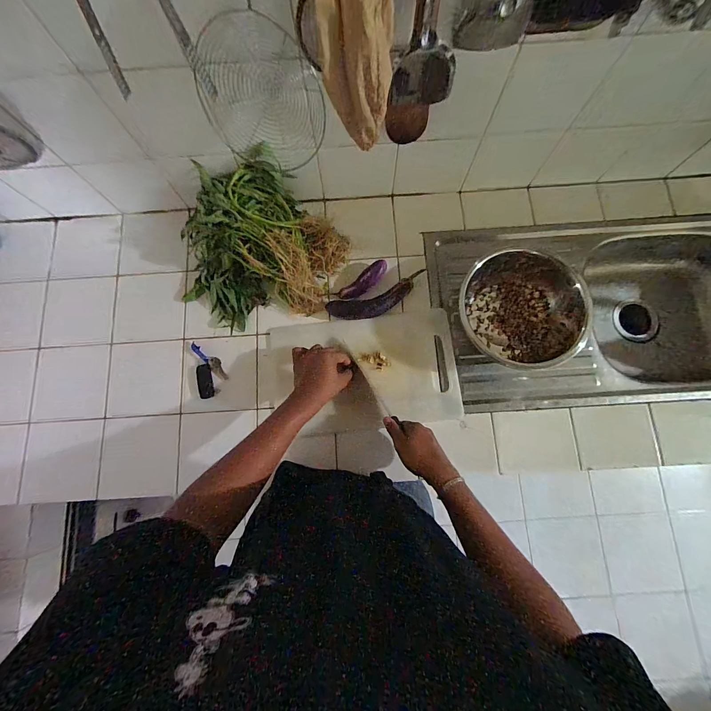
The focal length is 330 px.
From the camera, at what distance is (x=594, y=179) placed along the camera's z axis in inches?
29.95

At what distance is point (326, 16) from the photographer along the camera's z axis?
334 mm

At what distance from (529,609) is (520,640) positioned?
0.033m

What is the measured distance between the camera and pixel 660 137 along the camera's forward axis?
68.6 centimetres

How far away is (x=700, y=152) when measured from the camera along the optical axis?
658 millimetres

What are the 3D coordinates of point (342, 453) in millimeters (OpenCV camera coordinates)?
(-25, 191, 637)

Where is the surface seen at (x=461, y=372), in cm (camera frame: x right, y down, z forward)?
(21.8, 3.4, 67.6)

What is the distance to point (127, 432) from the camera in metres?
0.654

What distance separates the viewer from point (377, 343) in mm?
679

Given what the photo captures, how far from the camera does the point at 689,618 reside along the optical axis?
4.393 feet

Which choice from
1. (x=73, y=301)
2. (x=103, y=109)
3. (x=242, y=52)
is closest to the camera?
(x=242, y=52)

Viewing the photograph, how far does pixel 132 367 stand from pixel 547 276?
2.897 ft

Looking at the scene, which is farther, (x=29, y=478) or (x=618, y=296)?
(x=618, y=296)

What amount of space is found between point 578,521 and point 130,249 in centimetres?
190.7

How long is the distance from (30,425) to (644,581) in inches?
86.54

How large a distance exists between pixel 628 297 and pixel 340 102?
80.7cm

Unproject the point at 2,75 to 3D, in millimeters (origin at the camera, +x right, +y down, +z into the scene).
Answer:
(-499, -395, 464)

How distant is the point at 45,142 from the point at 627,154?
3.748 feet

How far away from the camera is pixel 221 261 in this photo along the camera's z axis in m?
0.667

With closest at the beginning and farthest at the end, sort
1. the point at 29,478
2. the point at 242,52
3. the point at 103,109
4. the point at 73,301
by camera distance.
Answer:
1. the point at 242,52
2. the point at 103,109
3. the point at 29,478
4. the point at 73,301

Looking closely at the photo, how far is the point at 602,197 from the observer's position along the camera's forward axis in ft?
2.490

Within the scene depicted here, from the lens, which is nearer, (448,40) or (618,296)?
(448,40)

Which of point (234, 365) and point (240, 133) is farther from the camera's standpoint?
point (234, 365)
